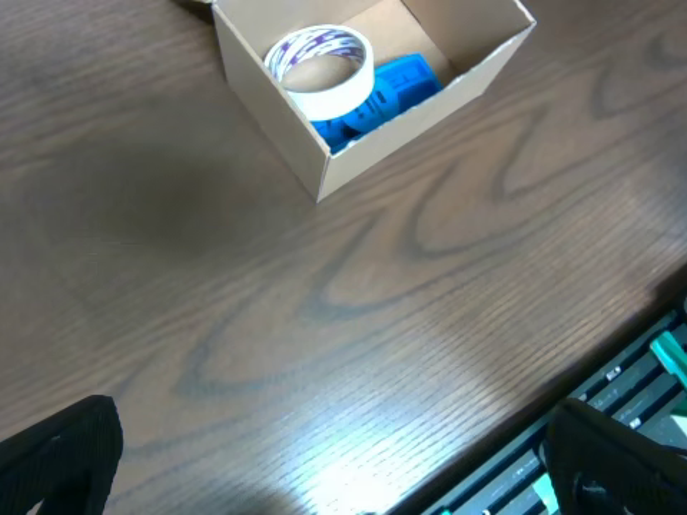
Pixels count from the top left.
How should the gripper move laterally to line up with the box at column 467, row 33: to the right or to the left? right
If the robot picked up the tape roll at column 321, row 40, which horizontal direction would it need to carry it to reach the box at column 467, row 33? right
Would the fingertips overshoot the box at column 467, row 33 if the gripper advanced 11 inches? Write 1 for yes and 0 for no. 0
